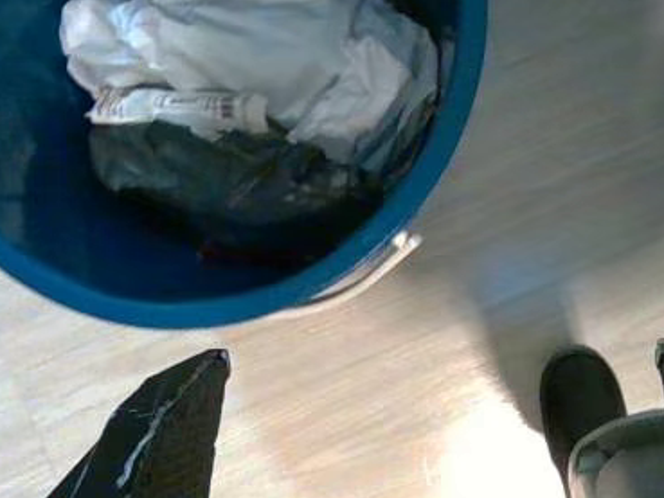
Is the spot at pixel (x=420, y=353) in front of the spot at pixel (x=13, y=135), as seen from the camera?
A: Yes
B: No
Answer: B
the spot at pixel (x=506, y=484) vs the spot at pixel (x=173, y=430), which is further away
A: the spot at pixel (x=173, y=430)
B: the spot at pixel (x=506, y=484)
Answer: B
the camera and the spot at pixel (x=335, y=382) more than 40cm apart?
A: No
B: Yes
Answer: B
